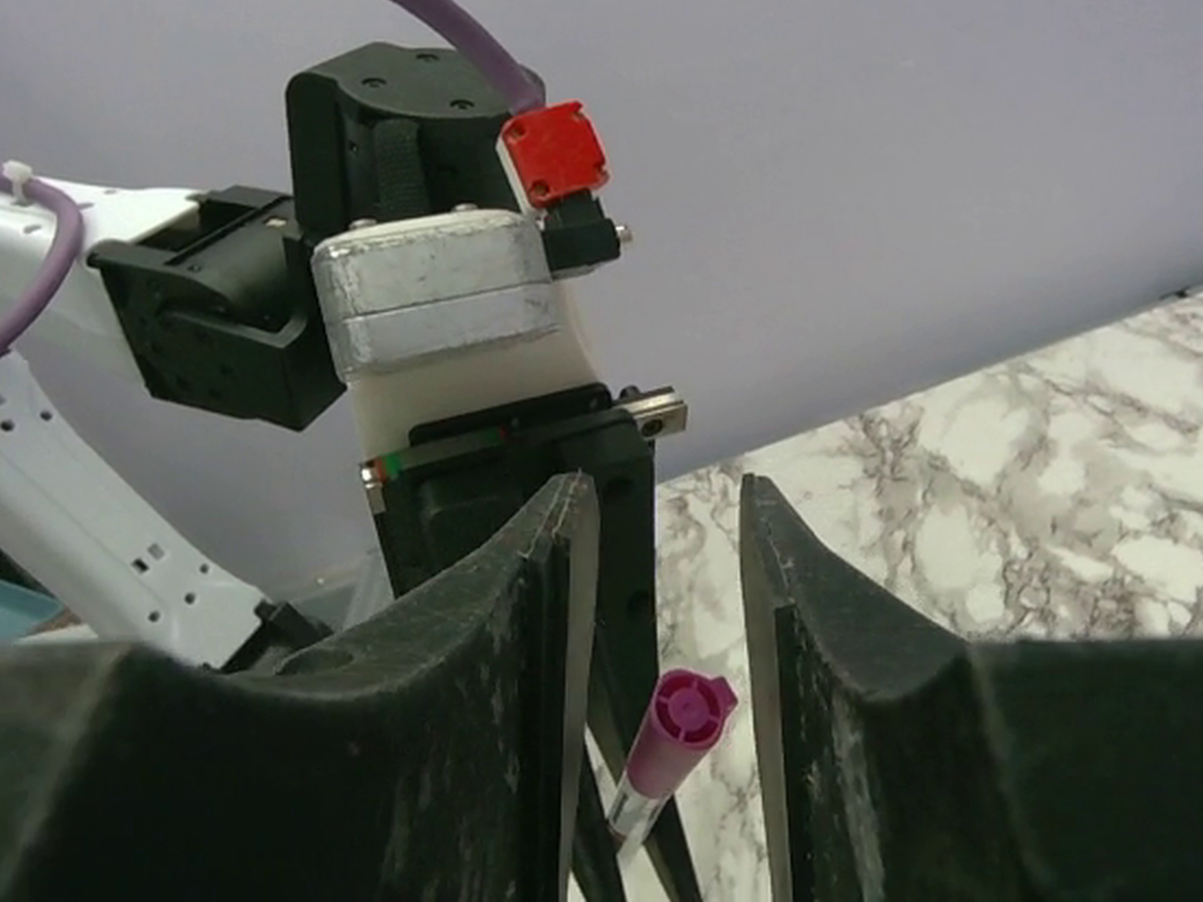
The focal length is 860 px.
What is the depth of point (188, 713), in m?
0.036
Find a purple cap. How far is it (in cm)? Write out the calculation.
Position in the image: (688, 706)
Opposite edges: (645, 718), (707, 749)
Span in the image = √((707 − 645)² + (749 − 718)²) = 69 px
Physical span ≈ 1.0 cm
Distance = focal length × physical span / span in the image = 860 × 1.0 / 69 = 12.5 cm
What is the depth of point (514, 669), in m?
0.079
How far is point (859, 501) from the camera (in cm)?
63.5
